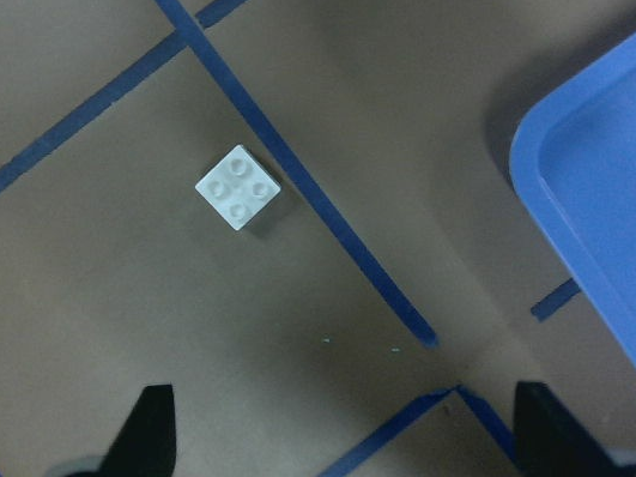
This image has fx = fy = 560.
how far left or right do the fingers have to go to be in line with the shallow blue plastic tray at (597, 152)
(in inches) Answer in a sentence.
Lining my fingers up with the shallow blue plastic tray at (597, 152) takes a sideways move of 6 inches to the right.

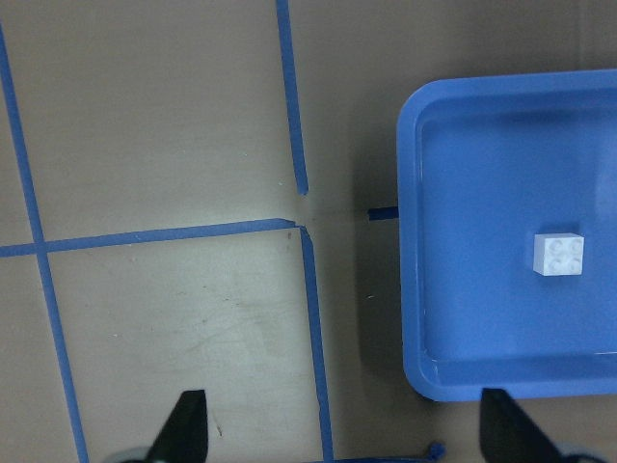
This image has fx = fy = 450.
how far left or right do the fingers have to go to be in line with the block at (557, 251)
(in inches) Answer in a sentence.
Lining my fingers up with the block at (557, 251) takes a sideways move of 7 inches to the right.

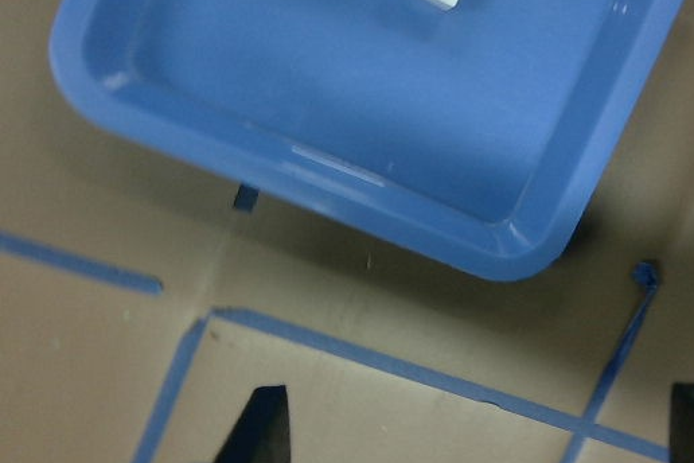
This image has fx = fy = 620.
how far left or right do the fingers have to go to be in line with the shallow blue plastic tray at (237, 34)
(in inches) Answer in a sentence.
Lining my fingers up with the shallow blue plastic tray at (237, 34) takes a sideways move of 4 inches to the left.

